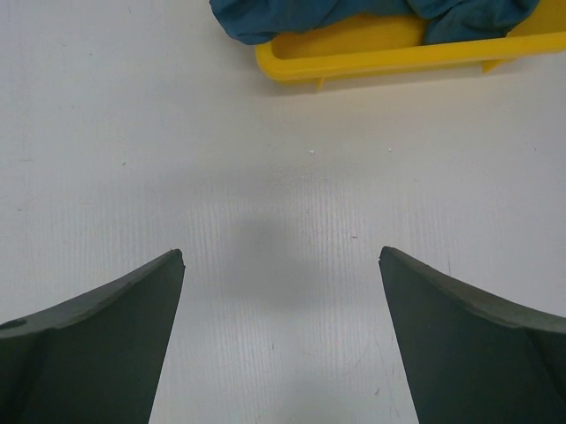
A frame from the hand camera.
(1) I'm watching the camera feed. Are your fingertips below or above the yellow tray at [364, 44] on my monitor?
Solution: below
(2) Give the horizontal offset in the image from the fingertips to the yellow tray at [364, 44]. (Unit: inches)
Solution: 2.9 to the right
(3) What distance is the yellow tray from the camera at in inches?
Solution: 11.8
